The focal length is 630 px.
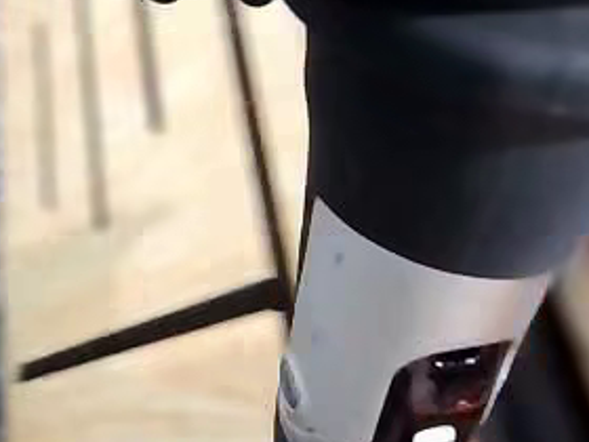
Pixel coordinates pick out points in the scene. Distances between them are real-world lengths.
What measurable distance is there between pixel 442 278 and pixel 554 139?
0.021 m

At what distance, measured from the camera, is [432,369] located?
3.44 inches

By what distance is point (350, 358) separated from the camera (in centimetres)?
9.0

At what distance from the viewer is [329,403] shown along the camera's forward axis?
0.097m

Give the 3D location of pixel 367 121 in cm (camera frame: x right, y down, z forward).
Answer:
(0.7, -1.0, 6.4)

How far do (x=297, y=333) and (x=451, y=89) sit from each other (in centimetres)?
5.1

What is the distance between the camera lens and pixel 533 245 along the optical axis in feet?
0.240

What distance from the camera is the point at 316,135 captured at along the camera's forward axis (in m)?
0.075

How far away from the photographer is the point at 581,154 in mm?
64

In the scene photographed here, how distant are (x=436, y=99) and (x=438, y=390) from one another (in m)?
0.047

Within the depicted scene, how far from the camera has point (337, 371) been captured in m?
0.093

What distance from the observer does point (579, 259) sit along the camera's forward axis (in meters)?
0.126

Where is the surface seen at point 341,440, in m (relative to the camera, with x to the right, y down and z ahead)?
(0.007, 0.032, 0.099)

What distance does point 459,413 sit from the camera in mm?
95

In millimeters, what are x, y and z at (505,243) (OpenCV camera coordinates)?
(22, 2, 72)
